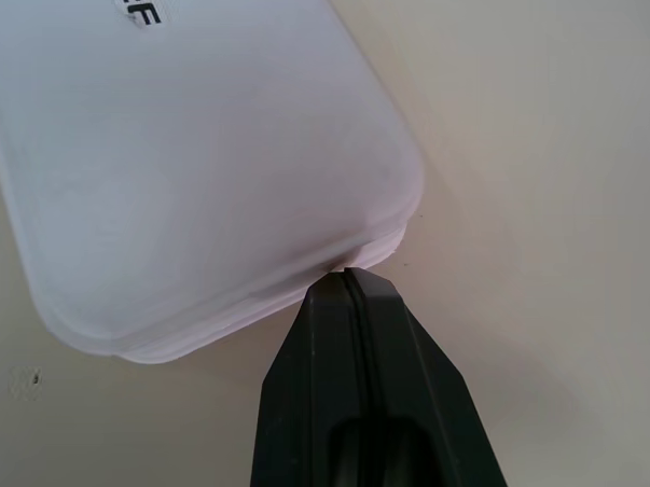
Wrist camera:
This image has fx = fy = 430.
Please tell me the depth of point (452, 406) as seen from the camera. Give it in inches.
About 2.3 inches.

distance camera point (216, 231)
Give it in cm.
About 8.3 centimeters.

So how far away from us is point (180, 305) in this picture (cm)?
About 7.9 centimeters.

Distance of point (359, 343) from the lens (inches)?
About 2.6 inches.

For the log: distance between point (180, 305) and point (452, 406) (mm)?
About 50 millimeters.

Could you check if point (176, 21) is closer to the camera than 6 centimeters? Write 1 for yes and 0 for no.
0

